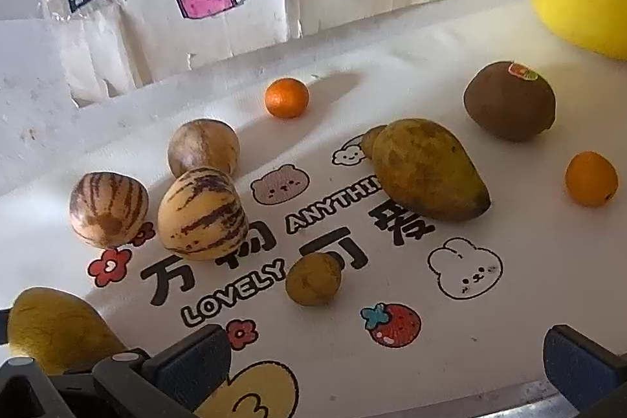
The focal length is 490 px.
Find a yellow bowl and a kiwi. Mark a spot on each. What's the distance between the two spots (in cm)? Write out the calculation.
Yellow bowl: pixel (613, 16), depth: about 36.6 cm
Kiwi: pixel (508, 98), depth: about 31.5 cm
Offset across the image: about 15.0 cm
Depth offset = 36.6 - 31.5 = 5.1 cm
Total distance = sqrt(offset across the image^2 + depth offset^2) = sqrt(15.0^2 + 5.1^2) = 15.8 cm
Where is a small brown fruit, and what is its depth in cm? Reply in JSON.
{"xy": [106, 203], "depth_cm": 25.1}
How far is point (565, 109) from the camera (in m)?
0.367
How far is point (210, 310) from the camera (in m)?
0.250
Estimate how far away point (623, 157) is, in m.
0.327
